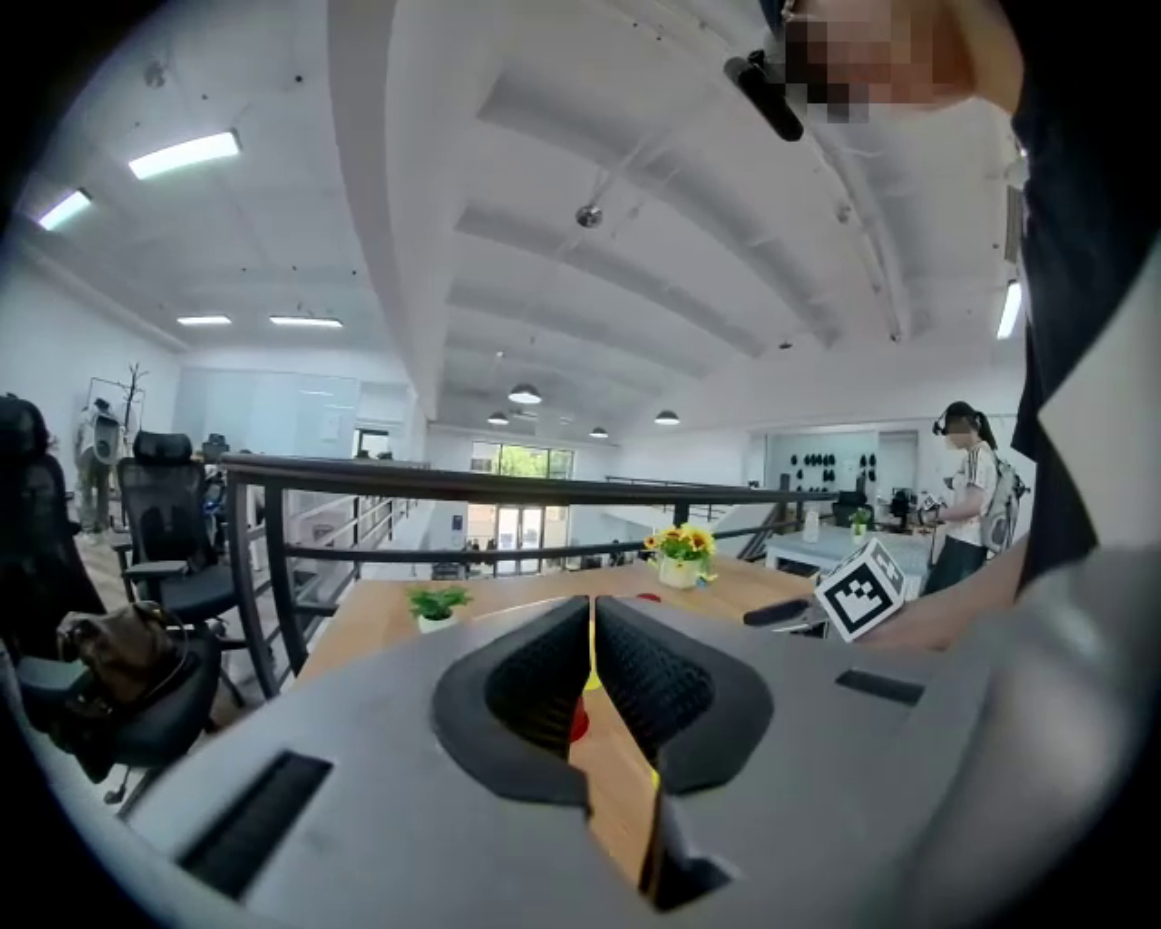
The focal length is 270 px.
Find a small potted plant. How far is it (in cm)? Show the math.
Pixel: (682, 550)
Edges: (672, 526), (696, 583)
Size in the image = √((696 - 672)² + (583 - 526)²) = 62 px
Actual size ≈ 16.4 cm
Distance from the camera = focal length × actual size / size in the image = 270 × 16.4 / 62 = 71.4 cm
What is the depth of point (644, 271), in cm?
318.8
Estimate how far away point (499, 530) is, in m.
6.839
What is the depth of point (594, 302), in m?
3.866
